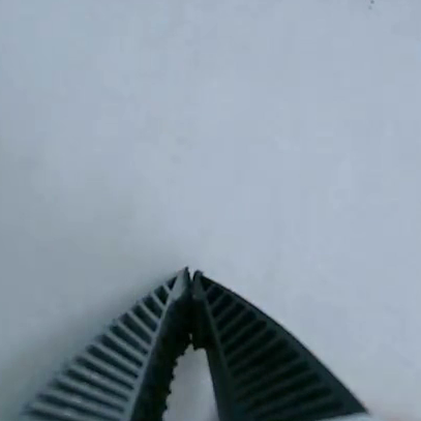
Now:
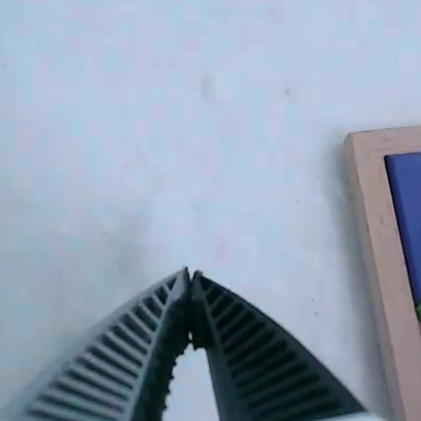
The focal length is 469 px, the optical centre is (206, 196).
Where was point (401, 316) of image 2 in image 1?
out of view
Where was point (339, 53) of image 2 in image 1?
out of view
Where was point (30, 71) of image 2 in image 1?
out of view
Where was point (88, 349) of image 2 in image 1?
on the gripper
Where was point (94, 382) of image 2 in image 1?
on the gripper
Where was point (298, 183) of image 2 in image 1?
out of view
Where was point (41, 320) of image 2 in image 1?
out of view
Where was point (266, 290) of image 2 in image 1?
out of view
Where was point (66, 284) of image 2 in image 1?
out of view
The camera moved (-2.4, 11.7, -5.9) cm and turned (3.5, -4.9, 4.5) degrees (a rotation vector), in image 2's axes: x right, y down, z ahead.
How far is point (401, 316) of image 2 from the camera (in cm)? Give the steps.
In image 1: out of view, so can't triangulate
Depth ≈ 13.9 cm
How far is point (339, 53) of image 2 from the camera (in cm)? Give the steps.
In image 1: out of view, so can't triangulate
Depth ≈ 15.8 cm
